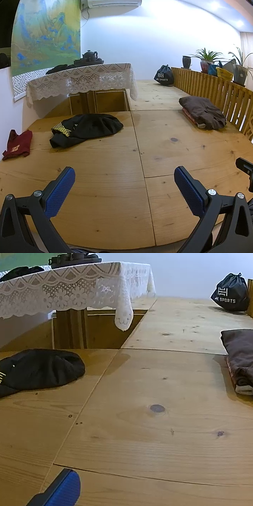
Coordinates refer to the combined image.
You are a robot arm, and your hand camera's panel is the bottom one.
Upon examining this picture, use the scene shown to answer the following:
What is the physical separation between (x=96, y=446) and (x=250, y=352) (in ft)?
1.486

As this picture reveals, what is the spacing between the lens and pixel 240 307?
1.301 m

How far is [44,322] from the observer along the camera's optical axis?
1360 millimetres

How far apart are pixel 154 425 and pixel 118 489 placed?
0.152 meters

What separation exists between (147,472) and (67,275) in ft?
2.062

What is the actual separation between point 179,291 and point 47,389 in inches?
60.54

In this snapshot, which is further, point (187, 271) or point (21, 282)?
point (187, 271)

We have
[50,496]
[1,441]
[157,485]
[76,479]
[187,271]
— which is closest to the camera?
[50,496]

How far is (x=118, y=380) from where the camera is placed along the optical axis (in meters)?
0.556

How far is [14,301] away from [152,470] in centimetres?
76.6

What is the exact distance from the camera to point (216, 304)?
158.0 centimetres

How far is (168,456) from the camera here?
33.3 centimetres

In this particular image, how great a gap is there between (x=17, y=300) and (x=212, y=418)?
770 mm

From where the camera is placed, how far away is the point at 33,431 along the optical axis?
15.90 inches

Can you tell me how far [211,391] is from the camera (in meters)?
0.490

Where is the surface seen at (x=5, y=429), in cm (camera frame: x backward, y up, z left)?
(-41.4, -9.5, 26.9)

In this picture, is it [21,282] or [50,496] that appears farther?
[21,282]

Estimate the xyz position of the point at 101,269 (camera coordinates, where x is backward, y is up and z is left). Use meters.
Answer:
(-0.615, 0.339, 0.091)

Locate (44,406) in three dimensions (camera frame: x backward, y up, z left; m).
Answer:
(-0.475, -0.056, 0.190)

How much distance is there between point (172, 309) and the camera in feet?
4.308

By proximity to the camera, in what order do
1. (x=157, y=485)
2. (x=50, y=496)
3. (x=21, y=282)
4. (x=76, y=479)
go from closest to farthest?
(x=50, y=496)
(x=76, y=479)
(x=157, y=485)
(x=21, y=282)

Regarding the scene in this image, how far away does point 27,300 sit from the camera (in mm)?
710

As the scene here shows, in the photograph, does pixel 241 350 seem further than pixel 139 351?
No
